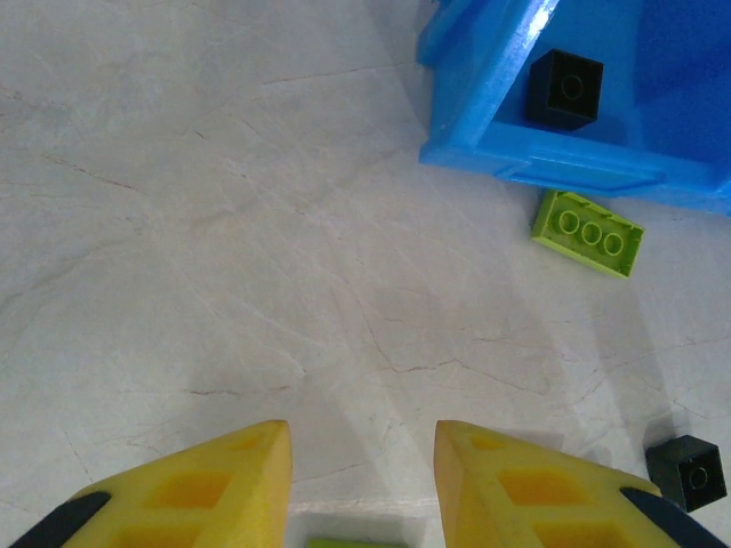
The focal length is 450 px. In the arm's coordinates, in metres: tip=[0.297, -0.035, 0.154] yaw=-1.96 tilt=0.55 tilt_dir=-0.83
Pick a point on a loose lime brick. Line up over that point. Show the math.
Loose lime brick: pixel (587, 232)
Spot straight below the gripper: (291, 357)
Error right in the picture ≈ 0.167 m
Error up in the picture ≈ 0.066 m
Picture right, in the arm's axes = (cos(yaw), sin(yaw)) = (cos(-1.96), sin(-1.96)) = (-0.379, -0.925)
Picture up, in the arm's axes = (-sin(yaw), cos(yaw)) = (0.925, -0.379)
Move = error right × picture right + error up × picture up = 0.167 × (-0.379, -0.925) + 0.066 × (0.925, -0.379) = (-0.002, -0.179) m
Target = tip + move = (0.297, -0.035) + (-0.002, -0.179) = (0.295, -0.214) m
Length of the move = √((-0.002)² + (-0.179)²) = 0.179 m
Lined up already (within 0.02 m)? 0.179 ≥ 0.02, so no
